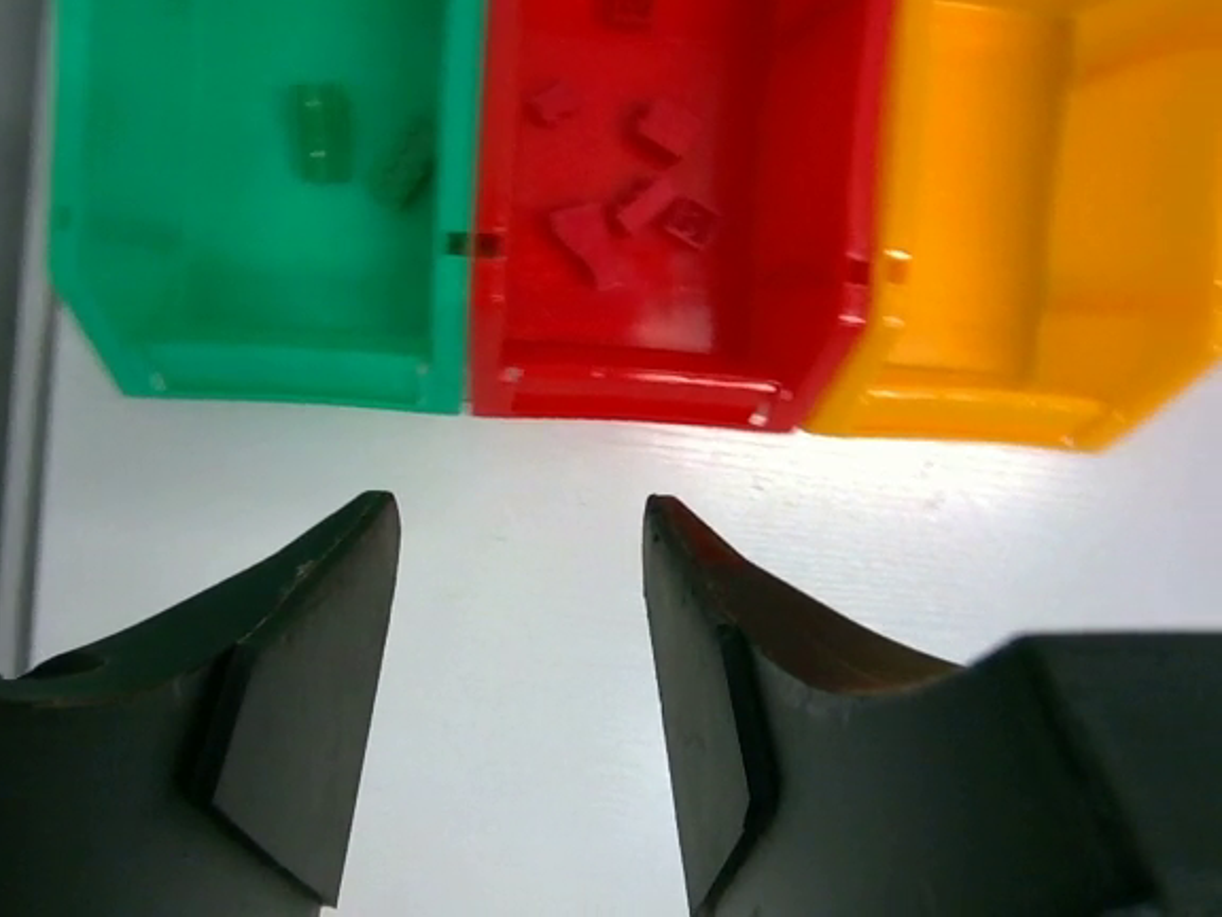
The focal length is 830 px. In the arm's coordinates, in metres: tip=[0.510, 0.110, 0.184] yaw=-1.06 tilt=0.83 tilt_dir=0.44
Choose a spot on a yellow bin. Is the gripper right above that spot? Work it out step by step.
Yellow bin: pixel (1049, 270)
Spot straight below the gripper: (502, 434)
Error right in the image ~ 0.217 m
Error up in the image ~ 0.063 m
Image right, in the arm's axes = (cos(yaw), sin(yaw)) = (cos(-1.06), sin(-1.06)) = (0.489, -0.872)
Image up, in the arm's axes = (-sin(yaw), cos(yaw)) = (0.872, 0.489)
Move = error right * image right + error up * image up = 0.217 * (0.489, -0.872) + 0.063 * (0.872, 0.489) = (0.161, -0.158) m
Target = tip + move = (0.510, 0.110) + (0.161, -0.158) = (0.671, -0.048) m
Distance to move = sqrt(0.161**2 + (-0.158)**2) = 0.226 m
Lined up (within 0.02 m)? 0.226 >= 0.02, so no
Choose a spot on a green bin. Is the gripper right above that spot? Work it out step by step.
Green bin: pixel (225, 268)
Spot straight below the gripper: (502, 434)
Error right in the image ~ -0.104 m
Error up in the image ~ 0.064 m
Image right, in the arm's axes = (cos(yaw), sin(yaw)) = (cos(-1.06), sin(-1.06)) = (0.489, -0.872)
Image up, in the arm's axes = (-sin(yaw), cos(yaw)) = (0.872, 0.489)
Move = error right * image right + error up * image up = -0.104 * (0.489, -0.872) + 0.064 * (0.872, 0.489) = (0.005, 0.122) m
Target = tip + move = (0.510, 0.110) + (0.005, 0.122) = (0.515, 0.232) m
Distance to move = sqrt(0.005**2 + 0.122**2) = 0.122 m
Lined up (within 0.02 m)? 0.122 >= 0.02, so no
